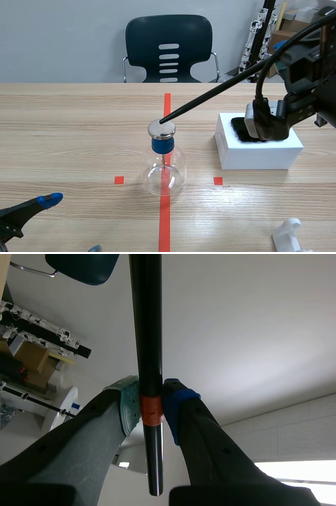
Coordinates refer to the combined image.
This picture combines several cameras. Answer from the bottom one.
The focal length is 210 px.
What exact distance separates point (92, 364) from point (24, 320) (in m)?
0.716

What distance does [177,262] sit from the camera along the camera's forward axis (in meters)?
1.014

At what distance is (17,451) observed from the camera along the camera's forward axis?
2065 millimetres

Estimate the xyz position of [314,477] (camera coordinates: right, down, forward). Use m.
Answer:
(0.976, 0.669, 1.380)

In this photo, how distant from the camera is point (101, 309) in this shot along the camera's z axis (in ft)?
4.671

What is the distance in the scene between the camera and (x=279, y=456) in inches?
67.16

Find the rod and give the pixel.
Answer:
(147,333)

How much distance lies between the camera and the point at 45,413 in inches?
82.84

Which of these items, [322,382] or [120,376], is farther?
[120,376]

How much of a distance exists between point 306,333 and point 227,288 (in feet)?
1.738

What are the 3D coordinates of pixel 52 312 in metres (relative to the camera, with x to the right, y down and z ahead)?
(-0.937, -0.523, 1.605)

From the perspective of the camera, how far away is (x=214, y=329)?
1330mm

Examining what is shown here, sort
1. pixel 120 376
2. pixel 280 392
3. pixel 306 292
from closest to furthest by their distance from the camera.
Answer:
pixel 306 292 → pixel 280 392 → pixel 120 376

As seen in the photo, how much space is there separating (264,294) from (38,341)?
5.911 feet

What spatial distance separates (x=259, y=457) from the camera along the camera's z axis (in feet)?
6.267

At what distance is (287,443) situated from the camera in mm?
1691

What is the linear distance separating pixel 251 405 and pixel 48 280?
1986mm

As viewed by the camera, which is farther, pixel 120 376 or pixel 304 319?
pixel 120 376
